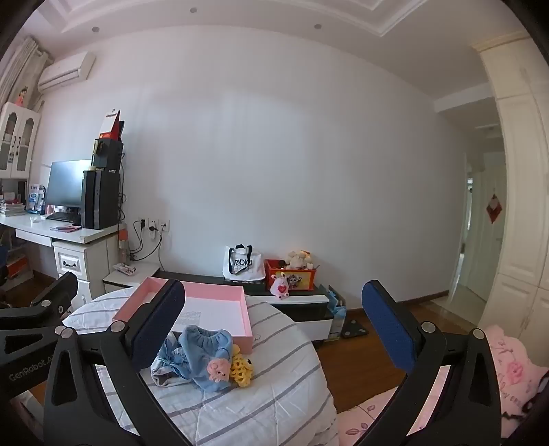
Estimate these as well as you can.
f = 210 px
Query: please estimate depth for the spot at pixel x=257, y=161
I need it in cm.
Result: Approx. 147.6 cm.
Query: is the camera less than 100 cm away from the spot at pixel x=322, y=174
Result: No.
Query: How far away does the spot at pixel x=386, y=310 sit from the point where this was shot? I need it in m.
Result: Approx. 0.084 m.
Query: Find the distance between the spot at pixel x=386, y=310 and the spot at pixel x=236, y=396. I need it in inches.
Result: Approx. 11.3 in.
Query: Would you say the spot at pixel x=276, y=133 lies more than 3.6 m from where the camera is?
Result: No.
